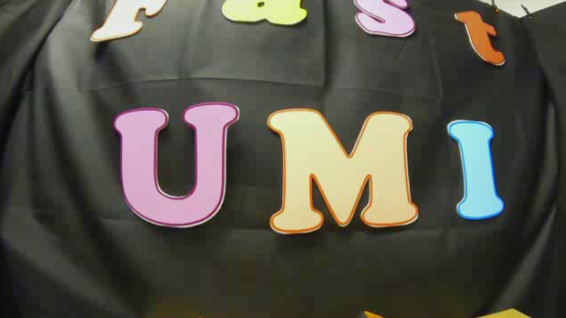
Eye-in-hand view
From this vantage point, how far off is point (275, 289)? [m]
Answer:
0.596 m
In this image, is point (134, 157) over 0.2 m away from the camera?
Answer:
yes
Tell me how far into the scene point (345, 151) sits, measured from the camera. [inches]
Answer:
24.9 in
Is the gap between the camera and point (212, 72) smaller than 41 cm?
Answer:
no
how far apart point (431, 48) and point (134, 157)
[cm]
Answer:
84.4 cm
